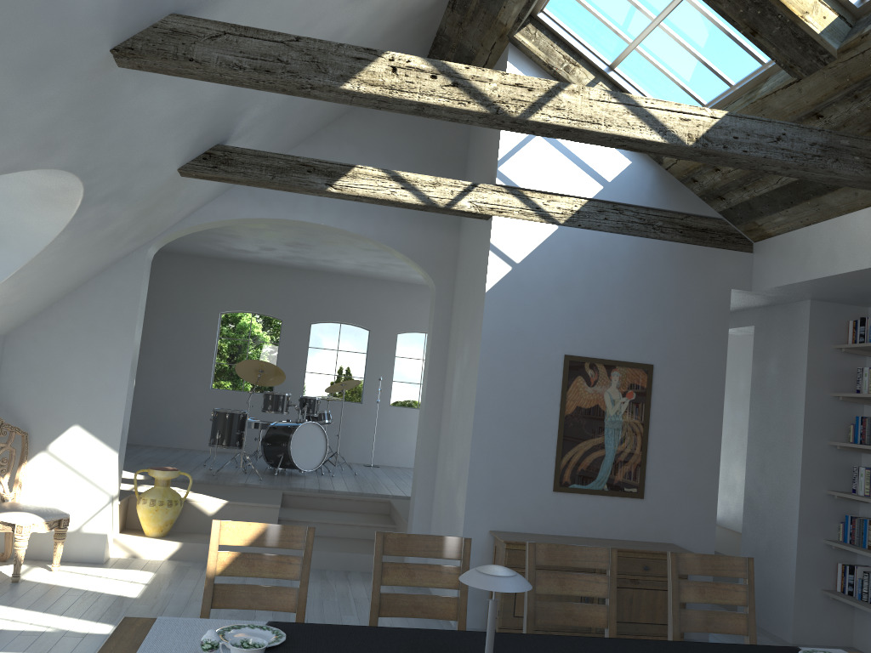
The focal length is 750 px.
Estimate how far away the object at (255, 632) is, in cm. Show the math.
Edge pixels: (218, 636), (285, 634)
Physical size: about 23.7 cm
Apparent size = sqrt((285 - 218)^2 + (636 - 634)^2) = 67 px
Distance from the camera = focal length * physical size / apparent size = 750 * 23.7 / 67 = 265.3 cm
